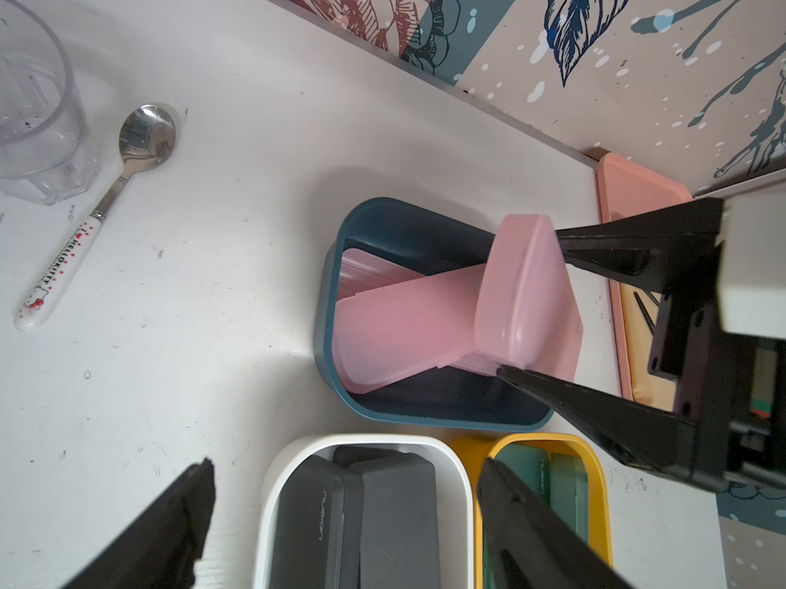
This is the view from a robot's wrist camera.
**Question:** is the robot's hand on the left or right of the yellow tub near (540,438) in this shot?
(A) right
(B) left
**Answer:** B

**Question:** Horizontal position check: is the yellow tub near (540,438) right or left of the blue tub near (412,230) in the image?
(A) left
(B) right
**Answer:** B

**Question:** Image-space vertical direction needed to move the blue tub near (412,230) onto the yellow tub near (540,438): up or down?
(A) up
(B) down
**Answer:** B

